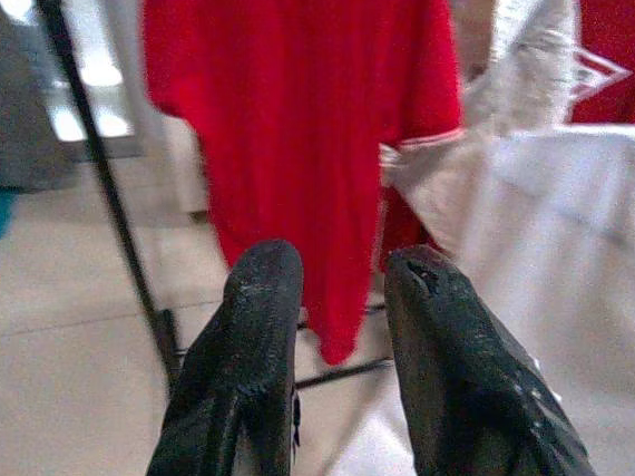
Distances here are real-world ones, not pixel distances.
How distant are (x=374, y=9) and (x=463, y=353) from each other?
0.446 m

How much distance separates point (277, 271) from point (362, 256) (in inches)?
21.82

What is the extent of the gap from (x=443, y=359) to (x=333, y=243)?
1.844ft

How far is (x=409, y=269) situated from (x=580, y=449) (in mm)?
37

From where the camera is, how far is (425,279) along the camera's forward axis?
78 mm

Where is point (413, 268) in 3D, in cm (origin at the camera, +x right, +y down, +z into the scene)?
(1.8, 0.6, 8.3)

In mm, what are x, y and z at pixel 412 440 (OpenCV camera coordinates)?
(18, 38, 84)

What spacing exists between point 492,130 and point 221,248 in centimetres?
48.5

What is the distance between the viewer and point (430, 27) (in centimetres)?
42.1

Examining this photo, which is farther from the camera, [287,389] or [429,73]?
[429,73]

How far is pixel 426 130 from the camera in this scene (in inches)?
18.36

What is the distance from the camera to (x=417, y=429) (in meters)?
0.079

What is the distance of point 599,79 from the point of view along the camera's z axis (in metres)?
0.612

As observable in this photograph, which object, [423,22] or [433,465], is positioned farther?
[423,22]

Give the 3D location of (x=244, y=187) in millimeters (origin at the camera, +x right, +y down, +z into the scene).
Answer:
(-108, -74, 662)

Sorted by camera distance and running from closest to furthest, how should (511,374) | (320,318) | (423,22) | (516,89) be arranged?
(511,374) < (423,22) < (516,89) < (320,318)

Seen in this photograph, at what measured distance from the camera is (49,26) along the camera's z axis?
1.490 ft

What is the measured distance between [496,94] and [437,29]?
0.171 meters

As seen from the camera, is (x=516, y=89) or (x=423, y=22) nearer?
(x=423, y=22)

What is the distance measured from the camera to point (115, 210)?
24.71 inches

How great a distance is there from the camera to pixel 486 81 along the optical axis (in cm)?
52.8

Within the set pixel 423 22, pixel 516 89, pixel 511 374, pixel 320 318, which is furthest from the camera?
pixel 320 318

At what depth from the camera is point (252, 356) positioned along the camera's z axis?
0.063m
